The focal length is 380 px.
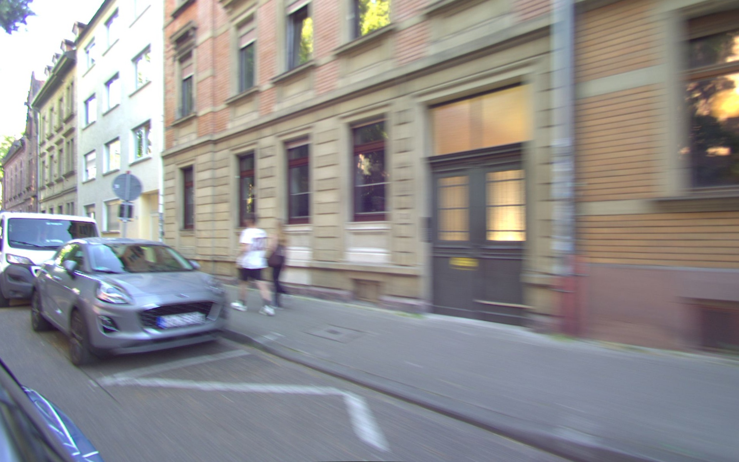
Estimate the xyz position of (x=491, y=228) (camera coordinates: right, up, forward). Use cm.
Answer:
(202, 1, 606)

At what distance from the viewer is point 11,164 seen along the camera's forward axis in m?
40.0

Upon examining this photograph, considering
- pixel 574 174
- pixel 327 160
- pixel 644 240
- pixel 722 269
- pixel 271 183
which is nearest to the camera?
pixel 722 269

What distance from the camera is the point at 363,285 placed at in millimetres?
7673

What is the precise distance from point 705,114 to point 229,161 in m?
10.1

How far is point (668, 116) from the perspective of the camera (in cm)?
448

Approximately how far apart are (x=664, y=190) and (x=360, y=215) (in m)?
4.93

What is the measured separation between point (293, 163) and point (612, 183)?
6.71 metres

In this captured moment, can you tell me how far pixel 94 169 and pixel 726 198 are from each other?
2395 cm

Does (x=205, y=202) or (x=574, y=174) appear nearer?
(x=574, y=174)

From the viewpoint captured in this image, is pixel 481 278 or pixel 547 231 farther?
pixel 481 278

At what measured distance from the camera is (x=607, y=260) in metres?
4.84

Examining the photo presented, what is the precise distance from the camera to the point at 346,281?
7.78m

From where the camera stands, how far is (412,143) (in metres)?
6.70

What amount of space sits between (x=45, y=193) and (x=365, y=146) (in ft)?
101

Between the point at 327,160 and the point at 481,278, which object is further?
the point at 327,160

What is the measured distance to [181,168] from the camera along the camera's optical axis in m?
12.8

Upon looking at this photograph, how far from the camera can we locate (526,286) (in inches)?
221

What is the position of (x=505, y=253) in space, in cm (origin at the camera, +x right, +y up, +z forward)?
(217, -36, 587)

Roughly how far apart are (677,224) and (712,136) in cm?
134

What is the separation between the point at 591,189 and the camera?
4.98 metres

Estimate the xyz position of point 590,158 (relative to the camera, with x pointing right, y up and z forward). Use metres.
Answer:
(2.92, 0.90, 4.96)

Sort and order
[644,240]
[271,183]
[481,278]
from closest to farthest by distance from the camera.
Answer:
[644,240], [481,278], [271,183]
